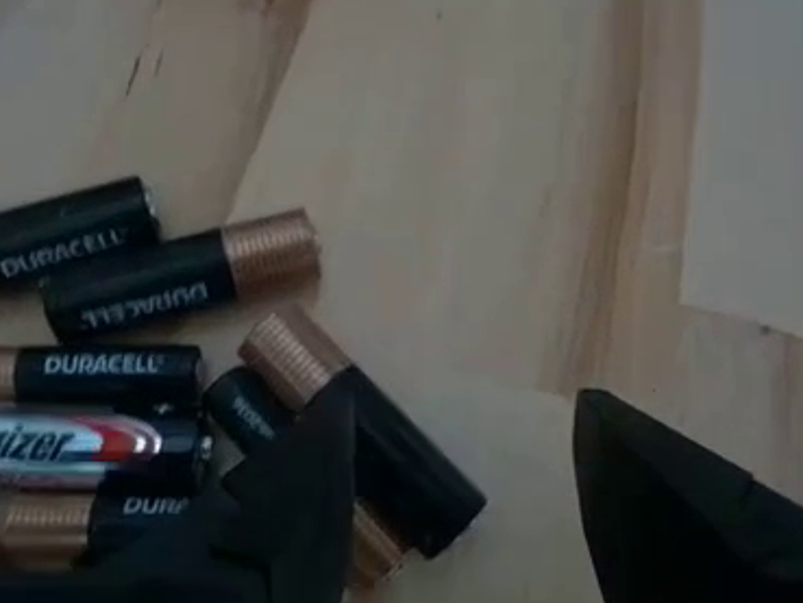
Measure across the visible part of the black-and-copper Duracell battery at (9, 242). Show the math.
Real size ≈ 1.4 cm
Edge pixels: (1, 211), (22, 289)
Size in the image = sqrt((22 - 1)^2 + (289 - 211)^2) = 81 px
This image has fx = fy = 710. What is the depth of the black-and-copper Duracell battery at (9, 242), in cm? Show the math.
Depth = focal length * real size / size in the image = 710 * 1.4 / 81 = 12.3 cm
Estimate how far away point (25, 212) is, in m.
0.127
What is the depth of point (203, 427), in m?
0.119
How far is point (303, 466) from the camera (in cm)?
7.9
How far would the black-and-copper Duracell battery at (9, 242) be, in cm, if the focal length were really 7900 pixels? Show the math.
Depth = focal length * real size / size in the image = 7900 * 1.4 / 81 = 136.5 cm
